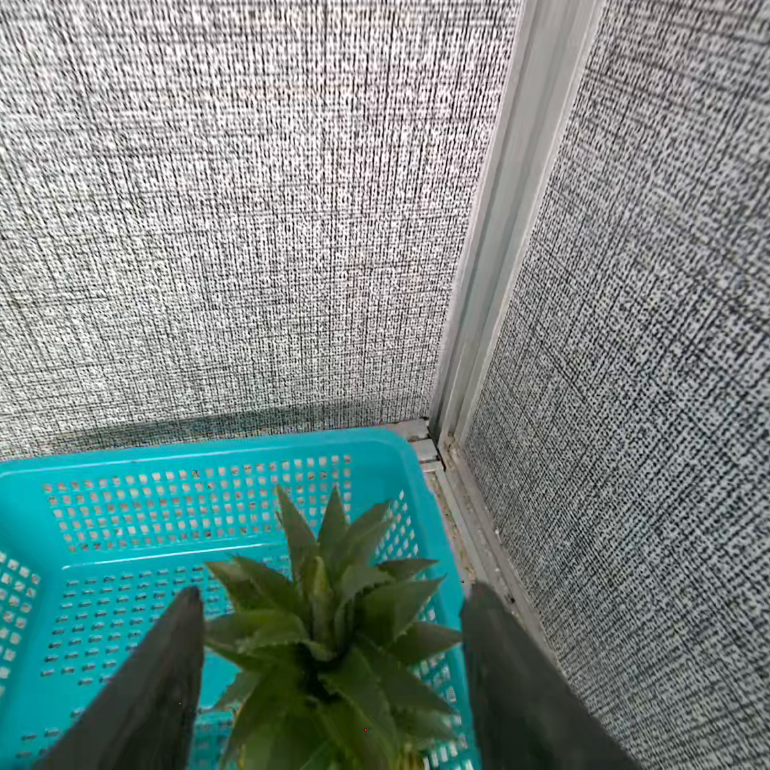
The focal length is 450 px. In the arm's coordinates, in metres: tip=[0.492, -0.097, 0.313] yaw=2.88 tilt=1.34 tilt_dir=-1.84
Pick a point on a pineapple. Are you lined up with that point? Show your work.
Pineapple: at (323, 638)
Where the gripper would land if lowered vertically: (332, 738)
Offset right in the image ≈ -0.004 m
Offset up in the image ≈ 0.023 m
Image right, in the arm's axes = (cos(yaw), sin(yaw)) = (cos(2.88), sin(2.88)) = (-0.966, 0.259)
Image up, in the arm's axes = (-sin(yaw), cos(yaw)) = (-0.259, -0.966)
Move = offset right × image right + offset up × image up = -0.004 × (-0.966, 0.259) + 0.023 × (-0.259, -0.966) = (-0.002, -0.023) m
Goal = tip + move = (0.492, -0.097) + (-0.002, -0.023) = (0.490, -0.120) m
Distance to move = √((-0.002)² + (-0.023)²) = 0.023 m
Lined up (within 0.02 m)? 0.023 ≥ 0.02, so no
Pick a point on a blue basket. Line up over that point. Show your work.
Blue basket: at (69, 543)
Where the gripper would land if lowered vertically: (332, 738)
Offset right in the image ≈ -0.227 m
Offset up in the image ≈ 0.162 m
Image right, in the arm's axes = (cos(yaw), sin(yaw)) = (cos(2.88), sin(2.88)) = (-0.966, 0.259)
Image up, in the arm's axes = (-sin(yaw), cos(yaw)) = (-0.259, -0.966)
Move = offset right × image right + offset up × image up = -0.227 × (-0.966, 0.259) + 0.162 × (-0.259, -0.966) = (0.177, -0.215) m
Goal = tip + move = (0.492, -0.097) + (0.177, -0.215) = (0.669, -0.312) m
Distance to move = √(0.177² + (-0.215)²) = 0.278 m
Lined up before the move (within 0.02 m)? 0.278 ≥ 0.02, so no
